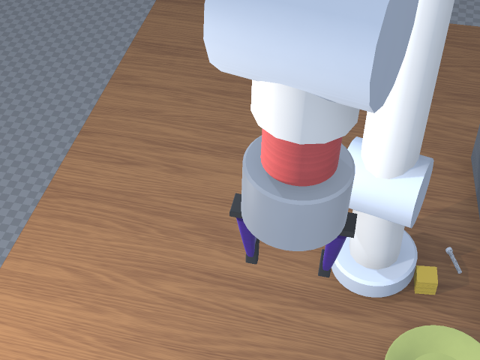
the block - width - 31 millimeters.
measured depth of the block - 988 millimeters.
